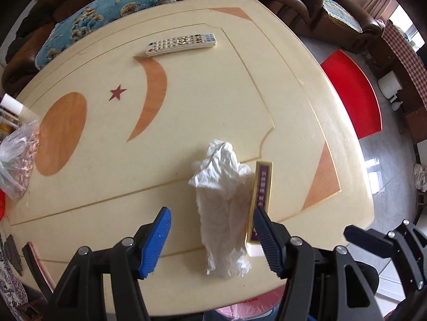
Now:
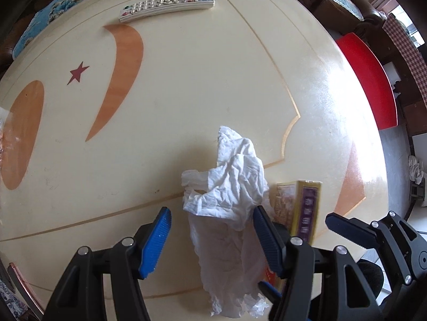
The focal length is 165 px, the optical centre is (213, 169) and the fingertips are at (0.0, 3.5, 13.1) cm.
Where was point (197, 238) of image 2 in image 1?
[200, 203]
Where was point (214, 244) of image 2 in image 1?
[211, 212]
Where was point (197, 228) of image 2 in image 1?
[200, 196]
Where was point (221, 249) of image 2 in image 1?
[215, 216]
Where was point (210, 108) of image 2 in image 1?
[211, 123]
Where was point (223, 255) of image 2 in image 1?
[217, 221]
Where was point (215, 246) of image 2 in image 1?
[212, 214]
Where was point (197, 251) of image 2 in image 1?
[200, 212]
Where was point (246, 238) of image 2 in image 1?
[233, 206]
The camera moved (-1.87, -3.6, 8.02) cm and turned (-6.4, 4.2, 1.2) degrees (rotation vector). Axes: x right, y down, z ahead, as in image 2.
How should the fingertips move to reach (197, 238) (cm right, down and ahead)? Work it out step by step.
Same point in image 1: (200, 203)
Lens distortion: small
With the camera's turn undone = (200, 203) rotated by (6.4, -4.2, -1.2) degrees = (189, 185)
Shift in y = 185 - 238 = -53 px
Pixels from centre = 185 - 169 = 16 px
Depth = (focal length × move down - pixels from centre × move ahead) / shift = (165 × (-3.6) - 16 × 8.02) / (-53) = (-594 - 128.32) / (-53) = -722.32 / (-53) = 13.6 cm
Right of the camera ≈ -1.4 cm
Down from the camera ≈ 6.2 cm
From the fingertips = (right, down, depth) - fingertips = (-1.4, 6.2, 13.6) - (0.0, 3.5, 13.1) = (-1.4, 2.7, 0.5) cm
Between the fingers? no
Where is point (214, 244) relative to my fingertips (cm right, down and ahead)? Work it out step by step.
Same point in image 1: (211, 212)
Lens distortion: too large to triangulate
Estimated depth ≈ 12.6 cm
Right of the camera ≈ 0.0 cm
Down from the camera ≈ 6.2 cm
From the fingertips = (right, down, depth) - fingertips = (0.0, 6.2, 12.6) - (0.0, 3.5, 13.1) = (0.0, 2.7, -0.5) cm
Between the fingers? no
